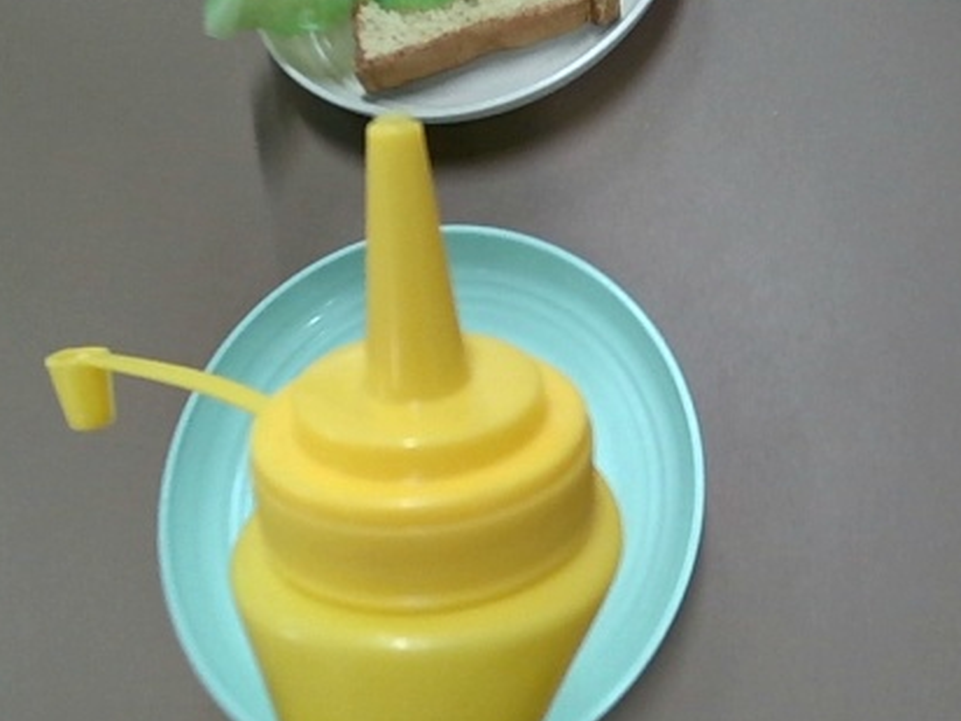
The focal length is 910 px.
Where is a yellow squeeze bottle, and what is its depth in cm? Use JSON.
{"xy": [428, 551], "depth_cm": 8.7}
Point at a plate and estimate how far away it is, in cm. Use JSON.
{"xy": [525, 292], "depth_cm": 34.5}
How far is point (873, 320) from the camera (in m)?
0.33
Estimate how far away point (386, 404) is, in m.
0.09
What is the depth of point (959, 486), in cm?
30.6
